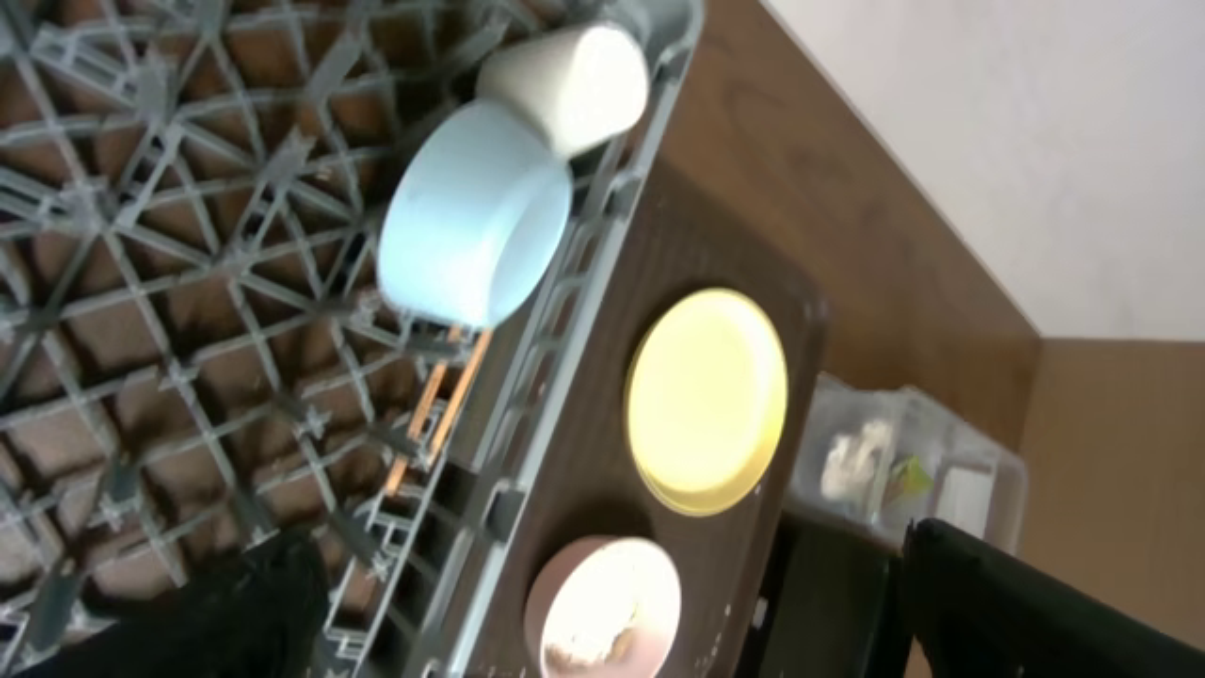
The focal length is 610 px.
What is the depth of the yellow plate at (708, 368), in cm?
50.7
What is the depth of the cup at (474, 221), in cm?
29.6
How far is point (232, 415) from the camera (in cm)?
31.9
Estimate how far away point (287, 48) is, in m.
0.327
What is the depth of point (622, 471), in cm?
47.7
